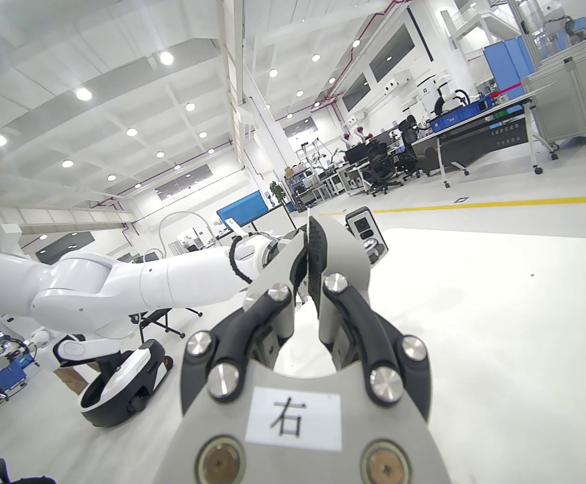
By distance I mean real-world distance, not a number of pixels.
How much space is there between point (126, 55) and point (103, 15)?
0.624m

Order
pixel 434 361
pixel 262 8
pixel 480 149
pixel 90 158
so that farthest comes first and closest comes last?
pixel 90 158 > pixel 262 8 > pixel 480 149 > pixel 434 361

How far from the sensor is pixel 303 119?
22.369 feet

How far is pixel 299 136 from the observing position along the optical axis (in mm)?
6846

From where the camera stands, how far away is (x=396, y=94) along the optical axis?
564.8cm

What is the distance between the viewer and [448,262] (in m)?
0.399

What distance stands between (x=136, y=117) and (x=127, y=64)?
1344 mm

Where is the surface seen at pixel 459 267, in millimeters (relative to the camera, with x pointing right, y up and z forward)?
(292, -44, 372)

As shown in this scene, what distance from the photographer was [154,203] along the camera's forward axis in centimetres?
655.5

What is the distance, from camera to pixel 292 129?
6797 millimetres

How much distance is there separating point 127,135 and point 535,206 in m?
6.232

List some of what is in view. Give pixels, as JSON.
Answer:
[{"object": "key", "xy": [312, 222]}]

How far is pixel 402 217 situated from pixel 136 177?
6916mm

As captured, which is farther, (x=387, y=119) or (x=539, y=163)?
(x=387, y=119)

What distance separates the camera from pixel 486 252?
0.366m

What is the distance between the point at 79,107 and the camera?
121.14 inches

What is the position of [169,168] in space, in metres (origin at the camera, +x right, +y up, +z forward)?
(-3.644, 2.183, 6.500)

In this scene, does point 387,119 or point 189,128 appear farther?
point 387,119
